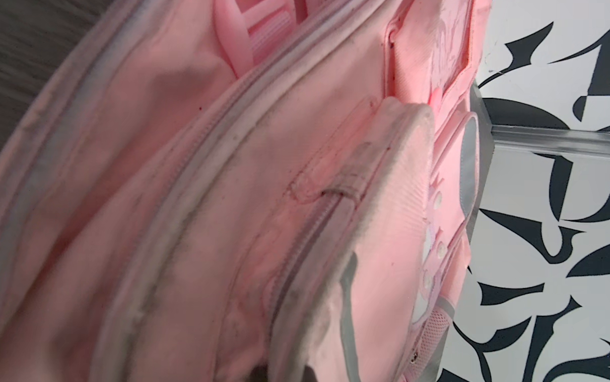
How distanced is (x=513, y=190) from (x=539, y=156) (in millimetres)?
77

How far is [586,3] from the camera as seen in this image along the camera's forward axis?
38.9cm

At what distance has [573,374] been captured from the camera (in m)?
0.628

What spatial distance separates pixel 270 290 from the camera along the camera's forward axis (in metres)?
0.091

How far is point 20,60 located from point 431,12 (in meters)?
0.141

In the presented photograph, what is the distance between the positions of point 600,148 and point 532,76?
9.46 inches

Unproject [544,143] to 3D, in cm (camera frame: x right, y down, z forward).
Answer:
(46.3, -8.5, 70.6)

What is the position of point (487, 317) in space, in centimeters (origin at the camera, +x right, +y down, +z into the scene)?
(36.4, 23.8, 71.1)

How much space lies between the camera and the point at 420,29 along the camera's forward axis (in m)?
0.136

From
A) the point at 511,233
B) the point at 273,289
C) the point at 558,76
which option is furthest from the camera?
the point at 511,233

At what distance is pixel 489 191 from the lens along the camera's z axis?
0.752 metres

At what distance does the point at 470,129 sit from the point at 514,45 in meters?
0.302

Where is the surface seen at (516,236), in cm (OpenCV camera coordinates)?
(41.8, 8.7, 71.4)

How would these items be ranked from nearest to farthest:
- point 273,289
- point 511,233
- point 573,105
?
point 273,289
point 573,105
point 511,233

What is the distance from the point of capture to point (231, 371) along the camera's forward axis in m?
0.095

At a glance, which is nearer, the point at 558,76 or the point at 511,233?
the point at 558,76

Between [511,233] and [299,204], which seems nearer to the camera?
[299,204]

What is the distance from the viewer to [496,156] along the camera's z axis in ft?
2.491

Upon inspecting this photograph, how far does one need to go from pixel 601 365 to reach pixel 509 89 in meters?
0.464

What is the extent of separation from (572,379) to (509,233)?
25.2cm

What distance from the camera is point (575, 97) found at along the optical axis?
0.570m

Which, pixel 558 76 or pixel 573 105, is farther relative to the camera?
pixel 573 105

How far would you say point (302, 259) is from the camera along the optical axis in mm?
96
